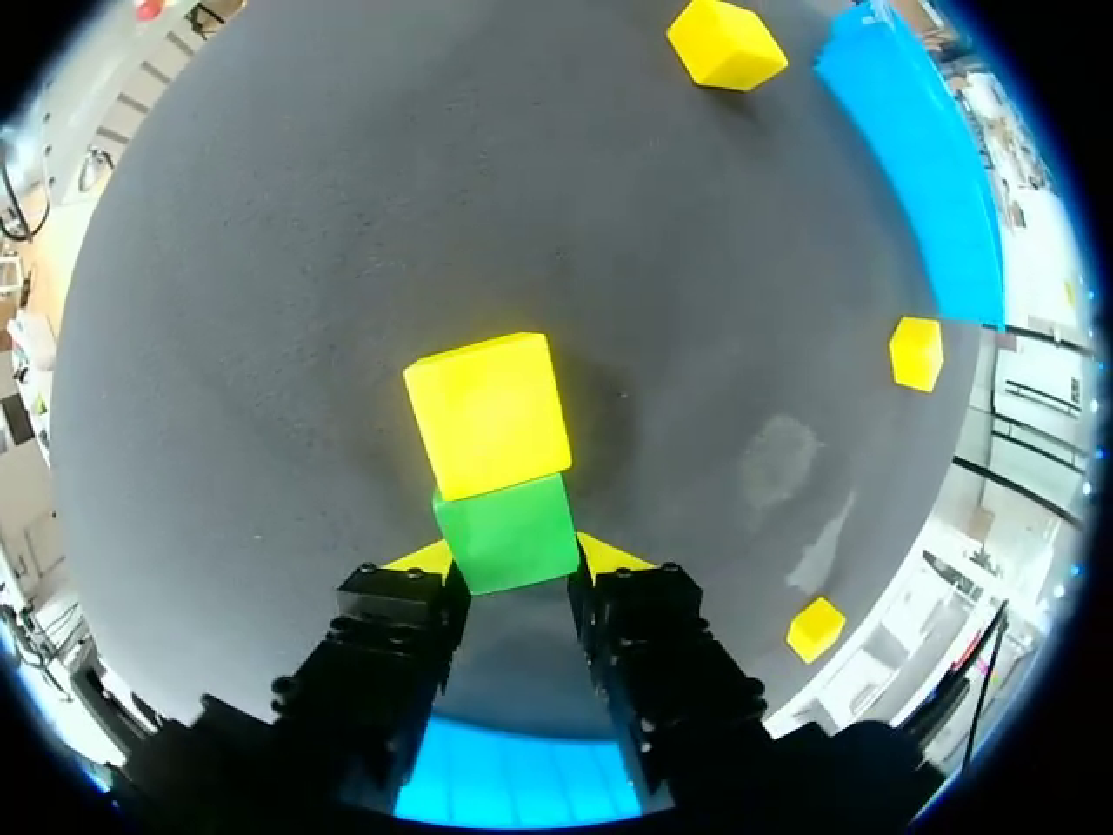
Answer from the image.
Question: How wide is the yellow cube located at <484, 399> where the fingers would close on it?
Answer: roughly 2.8cm

